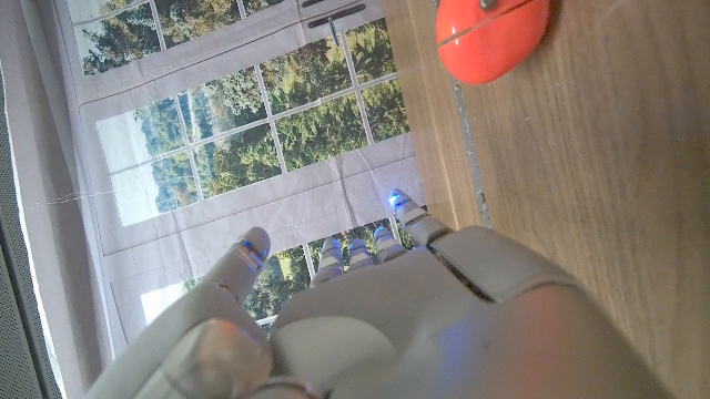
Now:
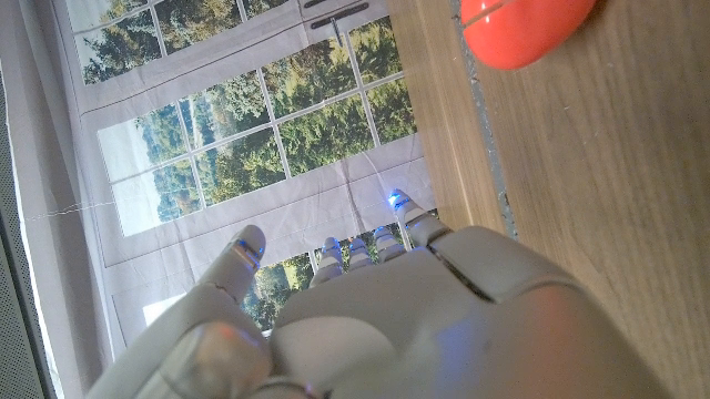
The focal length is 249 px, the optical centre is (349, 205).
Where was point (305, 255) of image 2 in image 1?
[300, 247]
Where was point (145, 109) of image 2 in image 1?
[144, 101]
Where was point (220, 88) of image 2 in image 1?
[218, 83]
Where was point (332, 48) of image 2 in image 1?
[329, 47]
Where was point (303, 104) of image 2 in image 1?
[300, 101]
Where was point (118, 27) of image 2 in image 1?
[117, 19]
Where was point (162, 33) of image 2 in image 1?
[162, 27]
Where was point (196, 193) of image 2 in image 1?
[194, 185]
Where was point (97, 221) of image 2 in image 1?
[95, 210]
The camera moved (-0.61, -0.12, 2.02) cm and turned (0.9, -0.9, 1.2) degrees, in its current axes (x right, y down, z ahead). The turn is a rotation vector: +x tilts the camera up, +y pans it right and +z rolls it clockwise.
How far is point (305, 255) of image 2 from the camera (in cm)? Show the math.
Match in image 1: (300, 247)
Lens distortion: small
Without the rotation = (300, 247) rotated by (-0.9, 0.9, -1.2) degrees = (305, 252)
Shift in y = 252 - 255 = -3 px, too small to triangulate
Depth ≈ 51.9 cm
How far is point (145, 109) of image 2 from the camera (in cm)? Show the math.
Match in image 1: (144, 101)
Lens distortion: small, but non-square pixels can throw off triangulation
Depth ≈ 55.3 cm
